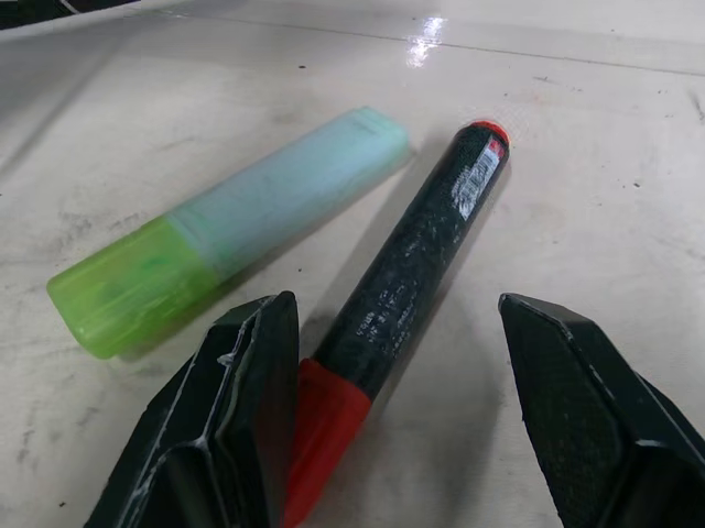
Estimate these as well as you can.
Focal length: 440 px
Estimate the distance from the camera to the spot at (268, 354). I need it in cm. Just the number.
7.5
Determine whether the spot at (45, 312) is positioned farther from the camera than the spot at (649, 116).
no
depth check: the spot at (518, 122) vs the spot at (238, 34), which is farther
spot at (238, 34)
